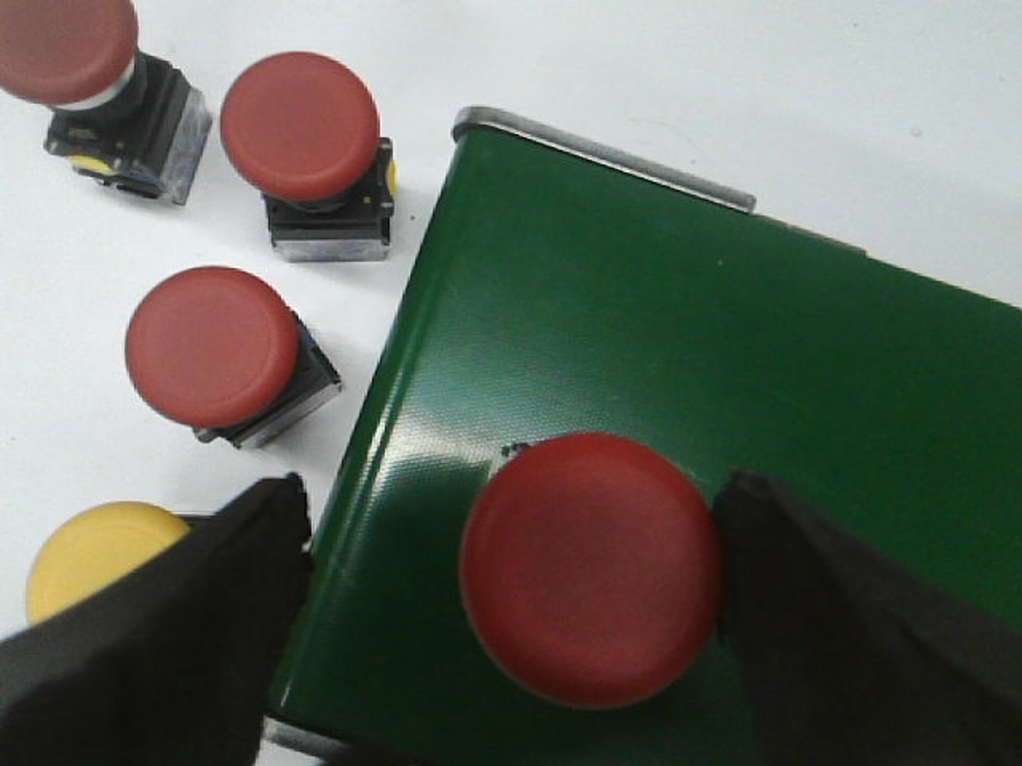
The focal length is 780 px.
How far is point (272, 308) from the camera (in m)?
0.184
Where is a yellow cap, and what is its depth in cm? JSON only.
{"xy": [112, 538], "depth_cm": 17.2}
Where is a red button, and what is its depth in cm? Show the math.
Position in the image: (591, 549)
Opposite edges: (590, 434), (590, 707)
Size in pixels = 707 − 434 = 273 px
Actual size ≈ 3.9 cm
Distance = focal length × actual size ÷ size in pixels = 780 × 3.9 ÷ 273 = 11.1 cm
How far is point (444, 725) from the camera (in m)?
0.176
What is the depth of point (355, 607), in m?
0.179
